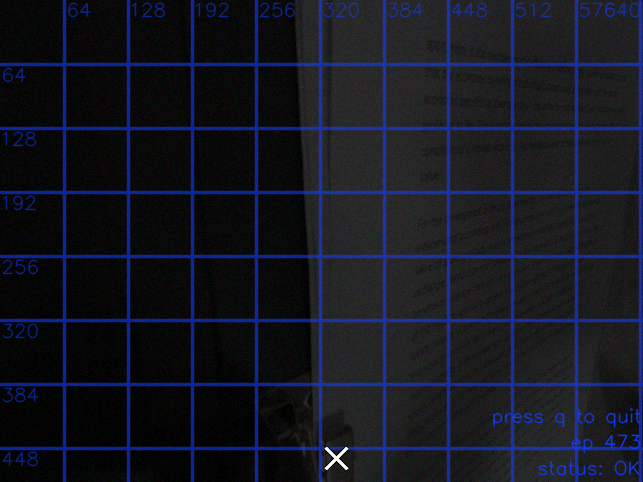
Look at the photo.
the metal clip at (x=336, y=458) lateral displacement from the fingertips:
1.8 centimeters to the right
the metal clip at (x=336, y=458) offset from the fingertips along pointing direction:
1.2 centimeters
